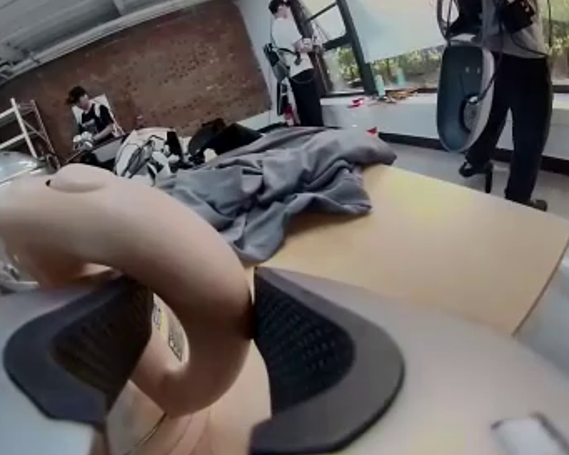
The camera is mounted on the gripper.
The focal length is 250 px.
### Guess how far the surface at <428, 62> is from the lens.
Around 72.9 inches.

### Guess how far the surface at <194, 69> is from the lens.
Around 125.5 inches.

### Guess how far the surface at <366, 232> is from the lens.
Around 11.6 inches.

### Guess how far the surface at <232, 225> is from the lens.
Around 13.8 inches.

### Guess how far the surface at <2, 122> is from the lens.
Around 74.8 inches.

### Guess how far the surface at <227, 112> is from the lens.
Around 146.6 inches.

